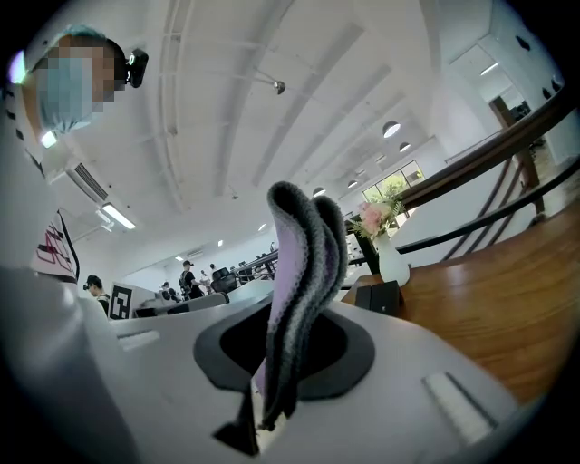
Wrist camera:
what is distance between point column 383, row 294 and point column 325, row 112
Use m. 4.75
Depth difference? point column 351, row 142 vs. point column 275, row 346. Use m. 4.51
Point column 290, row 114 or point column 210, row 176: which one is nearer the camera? point column 290, row 114
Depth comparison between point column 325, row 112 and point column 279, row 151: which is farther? point column 279, row 151
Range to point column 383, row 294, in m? 0.32
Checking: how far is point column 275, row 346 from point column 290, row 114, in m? 4.23
